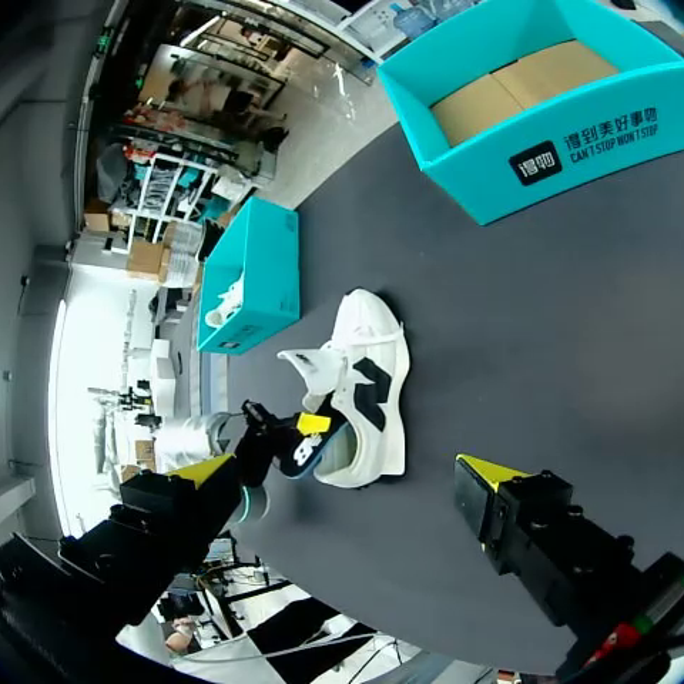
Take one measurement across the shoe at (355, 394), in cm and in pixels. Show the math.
Real size ≈ 23.0 cm
Edges: (335, 324), (380, 475)
Size in pixels = √((380 − 335)² + (475 − 324)²) = 158 px
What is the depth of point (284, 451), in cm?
41.0
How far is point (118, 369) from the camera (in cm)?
335.9
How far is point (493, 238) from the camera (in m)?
0.332
